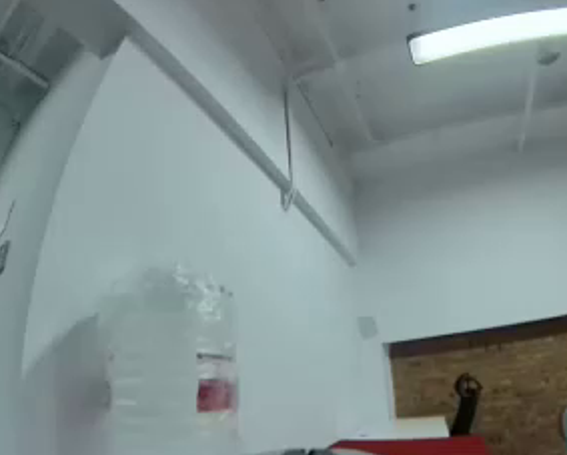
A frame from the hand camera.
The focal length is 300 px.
Question: Kindly provide the distance between the point @ x=171, y=371 and the point at x=481, y=343. Give it in m. Reply in plain English.
Answer: The distance separating the point @ x=171, y=371 and the point at x=481, y=343 is roughly 2.30m.

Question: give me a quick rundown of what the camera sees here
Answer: The camera is looking up at an indoor space with tall pale walls, a pipe along one wall and a long light fixture overhead. A clear, shiny plastic-looking item with a red patch is at the lower left. At the lower right there's a brown wall section with a dark curved object and something red in front of it.

Question: Guess how far the point @ x=171, y=371 is from the lens. Give it in m. Reply in plain English.
Answer: The point @ x=171, y=371 appears at a camera distance of 0.42m.

Question: Depth reading at the point at x=491, y=249, in m? Reply in plain English.
Answer: From where the picture was taken, the point at x=491, y=249 is about 2.01m away.

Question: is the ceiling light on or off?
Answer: The ceiling light is on.

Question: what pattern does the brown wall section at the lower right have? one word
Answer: Brick

